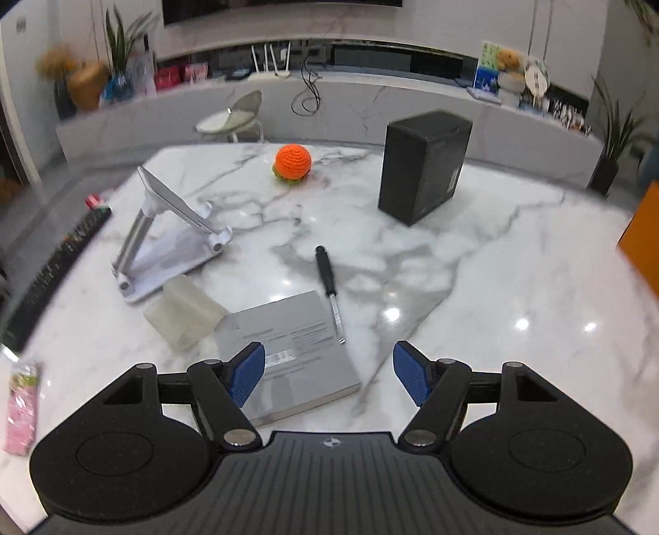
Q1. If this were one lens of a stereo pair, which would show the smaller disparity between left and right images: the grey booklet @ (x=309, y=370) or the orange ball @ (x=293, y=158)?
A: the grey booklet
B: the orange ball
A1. B: the orange ball

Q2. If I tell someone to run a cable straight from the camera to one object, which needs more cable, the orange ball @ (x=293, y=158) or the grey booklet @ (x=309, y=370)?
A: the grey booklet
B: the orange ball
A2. B: the orange ball

